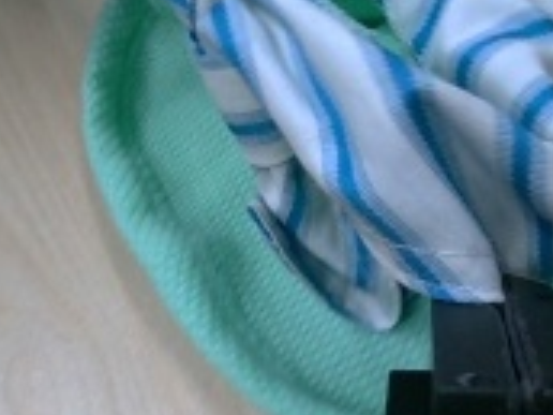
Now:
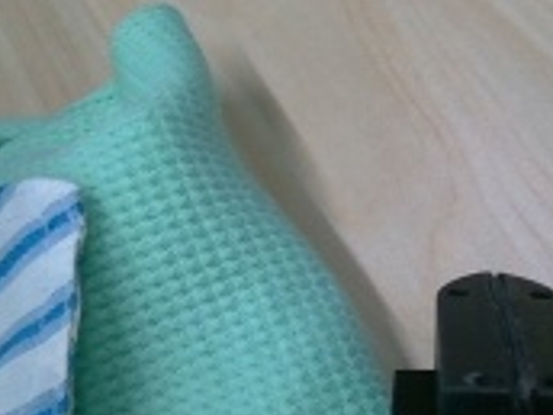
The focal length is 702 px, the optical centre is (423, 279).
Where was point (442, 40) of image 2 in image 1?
out of view
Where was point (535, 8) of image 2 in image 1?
out of view
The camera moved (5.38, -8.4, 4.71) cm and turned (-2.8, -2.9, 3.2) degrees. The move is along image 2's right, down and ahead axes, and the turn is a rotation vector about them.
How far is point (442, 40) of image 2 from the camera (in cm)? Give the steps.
Same point in image 1: out of view, so can't triangulate
Estimated depth ~ 16.2 cm
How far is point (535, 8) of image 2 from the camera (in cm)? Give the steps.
Same point in image 1: out of view, so can't triangulate
Estimated depth ~ 16.4 cm
